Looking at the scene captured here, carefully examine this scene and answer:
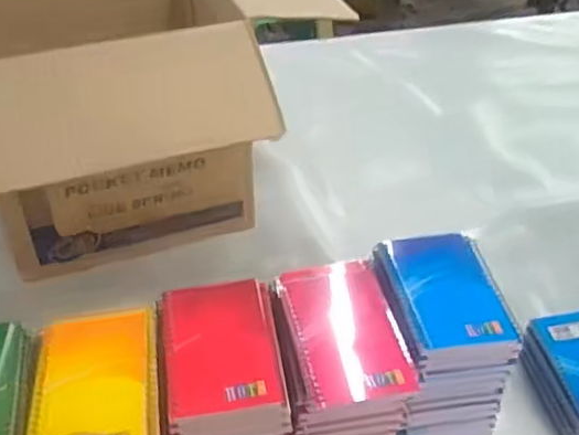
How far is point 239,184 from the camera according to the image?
92.2cm

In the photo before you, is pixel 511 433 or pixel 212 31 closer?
pixel 511 433

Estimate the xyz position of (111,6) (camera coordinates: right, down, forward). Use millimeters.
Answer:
(-257, -305, 1022)

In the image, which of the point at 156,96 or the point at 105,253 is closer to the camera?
the point at 156,96

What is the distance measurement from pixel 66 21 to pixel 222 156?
1.075 ft

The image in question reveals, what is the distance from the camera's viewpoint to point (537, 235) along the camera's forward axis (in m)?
0.942

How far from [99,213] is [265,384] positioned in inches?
17.02

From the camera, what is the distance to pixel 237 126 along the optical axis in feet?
2.389

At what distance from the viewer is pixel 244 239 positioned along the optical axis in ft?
3.149

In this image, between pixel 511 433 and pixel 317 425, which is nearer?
pixel 317 425

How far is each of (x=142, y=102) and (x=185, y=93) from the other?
46mm

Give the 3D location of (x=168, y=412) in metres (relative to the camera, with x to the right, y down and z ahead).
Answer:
(-0.089, 0.142, 0.509)

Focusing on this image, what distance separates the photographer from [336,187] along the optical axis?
106.4 cm

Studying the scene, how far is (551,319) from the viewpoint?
752mm

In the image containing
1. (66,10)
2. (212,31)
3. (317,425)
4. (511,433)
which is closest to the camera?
(317,425)

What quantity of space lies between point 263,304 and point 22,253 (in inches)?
15.59

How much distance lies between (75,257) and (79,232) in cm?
3.5

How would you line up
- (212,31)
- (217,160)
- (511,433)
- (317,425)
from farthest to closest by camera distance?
(217,160)
(212,31)
(511,433)
(317,425)

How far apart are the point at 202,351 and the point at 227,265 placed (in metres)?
0.418

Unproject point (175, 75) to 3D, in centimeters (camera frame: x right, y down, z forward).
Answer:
(-12.3, -15.3, 76.1)

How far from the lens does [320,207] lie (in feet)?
3.314

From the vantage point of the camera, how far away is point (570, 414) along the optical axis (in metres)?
0.689

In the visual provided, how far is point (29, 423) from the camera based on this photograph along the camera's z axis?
1.613 ft
